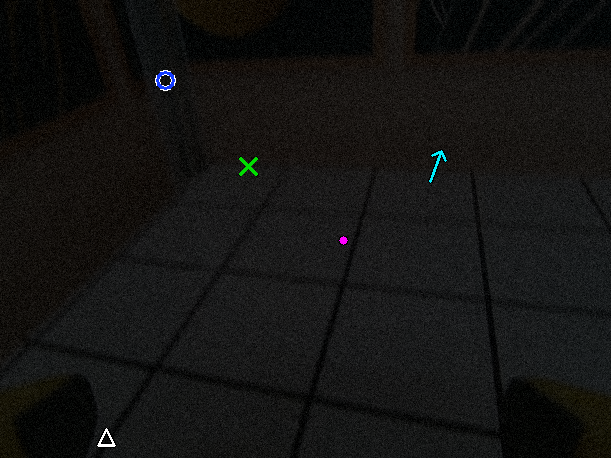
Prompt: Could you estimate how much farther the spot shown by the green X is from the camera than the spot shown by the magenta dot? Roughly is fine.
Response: approx. 6 inches

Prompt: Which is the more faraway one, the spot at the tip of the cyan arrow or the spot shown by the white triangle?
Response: the spot at the tip of the cyan arrow

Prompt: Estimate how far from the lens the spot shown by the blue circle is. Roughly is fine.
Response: approx. 19 inches

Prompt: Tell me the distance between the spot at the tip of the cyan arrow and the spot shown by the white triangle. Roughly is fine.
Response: approx. 16 inches

